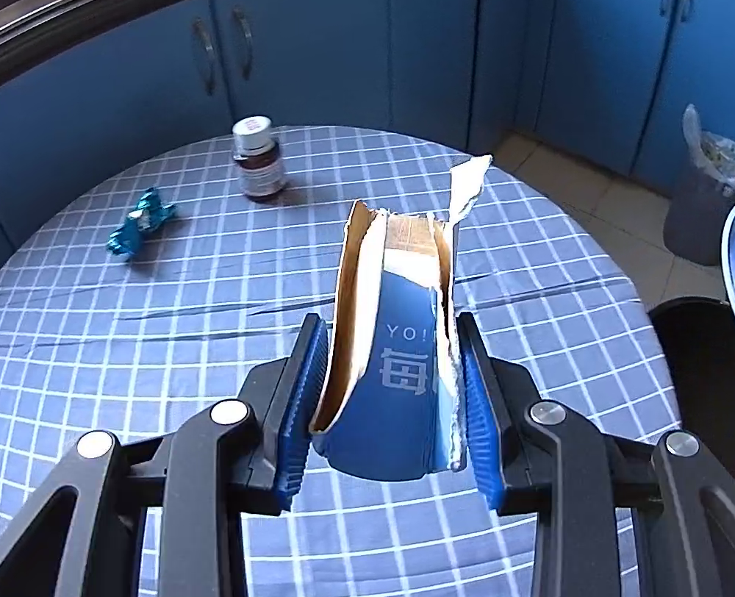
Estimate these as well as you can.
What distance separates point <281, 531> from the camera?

22.6 cm.

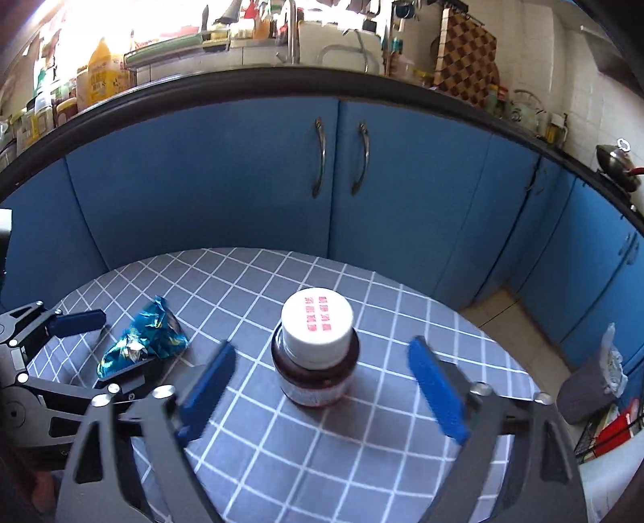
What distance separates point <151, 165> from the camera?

22.6 cm.

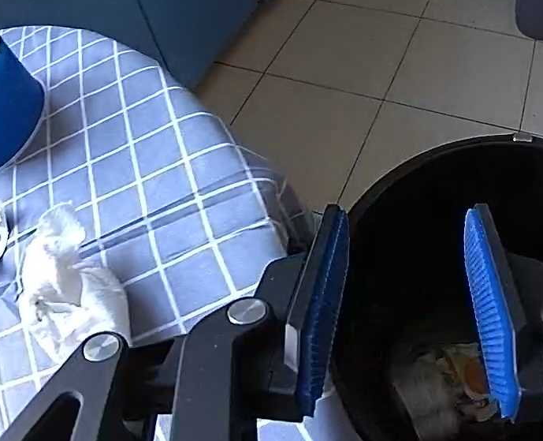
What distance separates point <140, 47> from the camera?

88.5 cm.

